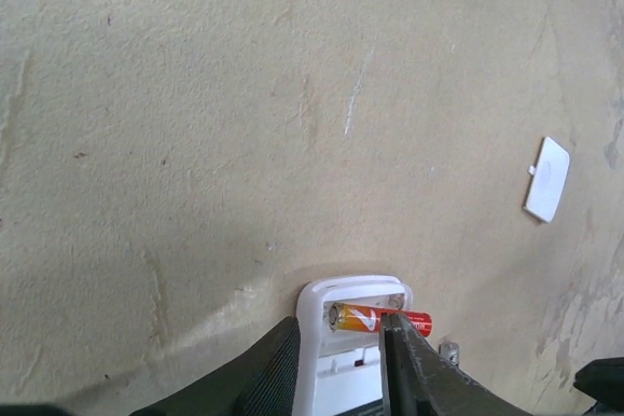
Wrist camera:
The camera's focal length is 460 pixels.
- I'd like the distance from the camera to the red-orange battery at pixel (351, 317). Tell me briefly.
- The depth is 7.0 in.
